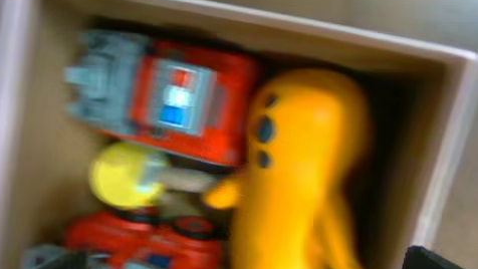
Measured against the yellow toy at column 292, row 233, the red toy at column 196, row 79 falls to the left in the image.
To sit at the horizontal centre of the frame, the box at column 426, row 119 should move left.
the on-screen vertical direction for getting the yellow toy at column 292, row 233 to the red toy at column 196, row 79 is up
